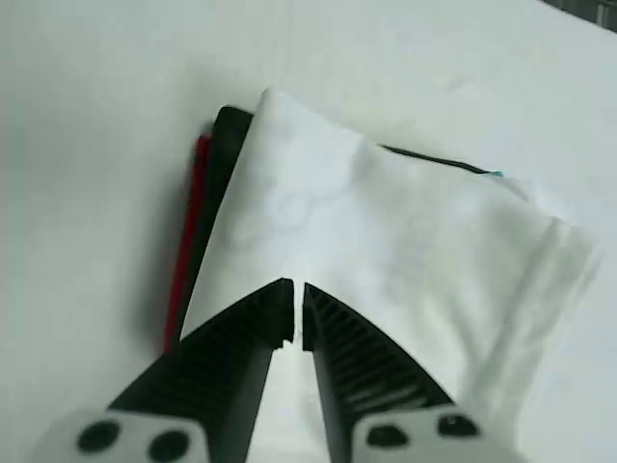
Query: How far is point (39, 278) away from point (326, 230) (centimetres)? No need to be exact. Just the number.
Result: 15
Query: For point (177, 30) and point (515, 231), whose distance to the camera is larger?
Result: point (515, 231)
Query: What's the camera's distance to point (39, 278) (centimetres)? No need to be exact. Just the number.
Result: 22
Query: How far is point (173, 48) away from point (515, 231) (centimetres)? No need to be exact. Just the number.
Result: 24
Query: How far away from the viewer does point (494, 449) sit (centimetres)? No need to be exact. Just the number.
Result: 7
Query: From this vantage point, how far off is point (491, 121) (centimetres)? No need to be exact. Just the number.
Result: 29
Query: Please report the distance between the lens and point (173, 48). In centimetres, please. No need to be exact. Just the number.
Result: 24
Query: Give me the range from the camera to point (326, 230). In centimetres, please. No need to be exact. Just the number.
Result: 23
